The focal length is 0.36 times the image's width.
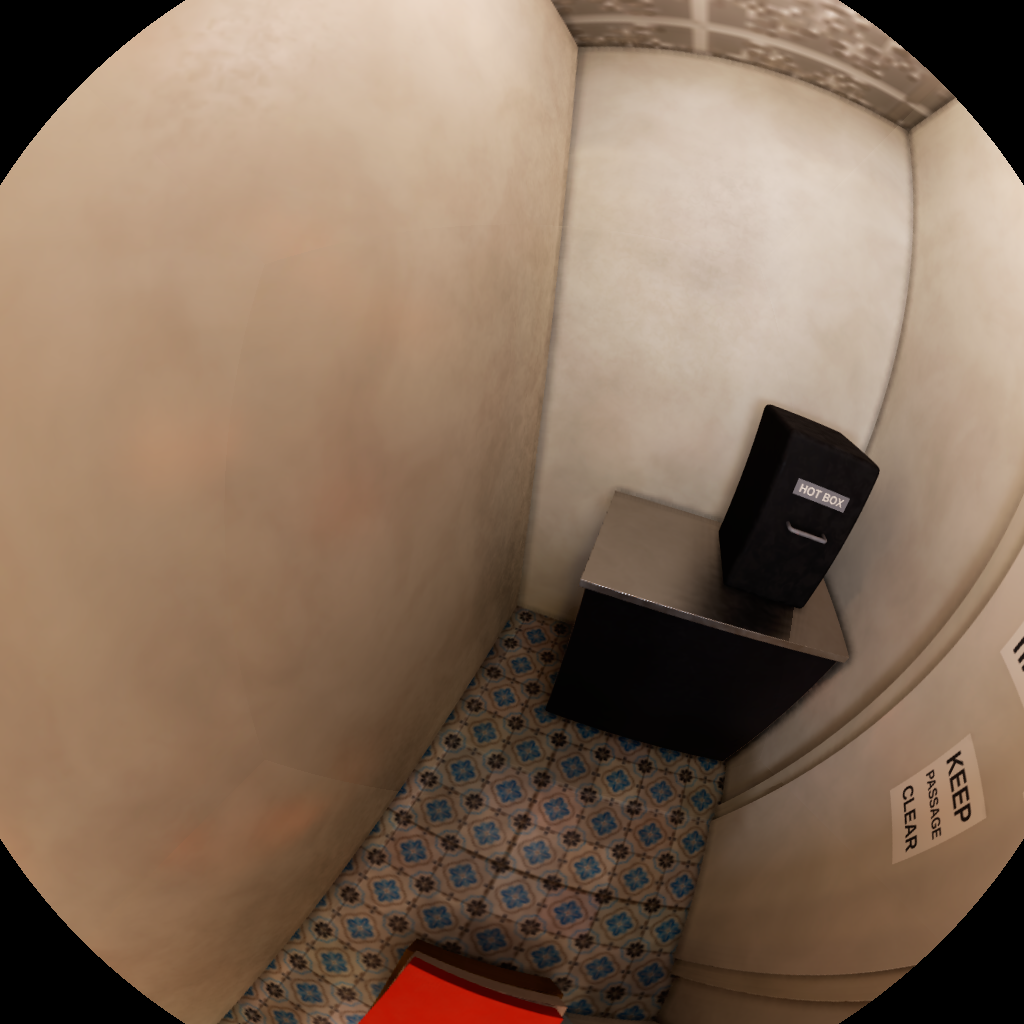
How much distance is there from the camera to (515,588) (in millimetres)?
2009

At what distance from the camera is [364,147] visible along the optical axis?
0.321m

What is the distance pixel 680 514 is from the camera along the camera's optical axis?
1.441 meters

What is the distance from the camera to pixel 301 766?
1.964 ft

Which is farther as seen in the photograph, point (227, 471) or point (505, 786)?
point (505, 786)

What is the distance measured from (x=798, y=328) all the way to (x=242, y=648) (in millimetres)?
1766

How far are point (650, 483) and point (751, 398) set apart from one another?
0.560m

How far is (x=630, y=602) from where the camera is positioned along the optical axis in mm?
1045

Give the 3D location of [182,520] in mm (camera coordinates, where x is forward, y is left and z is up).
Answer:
(315, 397, -10)

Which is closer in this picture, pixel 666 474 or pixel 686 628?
pixel 686 628

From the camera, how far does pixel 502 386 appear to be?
1079mm

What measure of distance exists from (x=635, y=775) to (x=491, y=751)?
676 millimetres

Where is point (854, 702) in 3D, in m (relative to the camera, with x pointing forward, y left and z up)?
(0.669, -1.069, -0.595)

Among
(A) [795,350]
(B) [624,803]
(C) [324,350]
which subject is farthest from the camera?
(B) [624,803]

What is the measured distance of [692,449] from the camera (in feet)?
4.365

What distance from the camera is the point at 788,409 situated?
1.077 meters

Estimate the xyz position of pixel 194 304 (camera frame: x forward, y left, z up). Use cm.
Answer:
(24.5, 34.6, 22.6)

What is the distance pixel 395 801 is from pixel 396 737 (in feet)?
1.499

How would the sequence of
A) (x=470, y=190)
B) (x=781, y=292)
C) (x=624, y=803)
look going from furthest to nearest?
1. (x=624, y=803)
2. (x=781, y=292)
3. (x=470, y=190)

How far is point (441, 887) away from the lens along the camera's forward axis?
33.34 inches

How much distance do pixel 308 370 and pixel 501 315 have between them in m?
0.648

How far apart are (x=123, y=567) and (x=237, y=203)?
1.422 feet

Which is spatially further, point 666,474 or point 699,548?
point 666,474
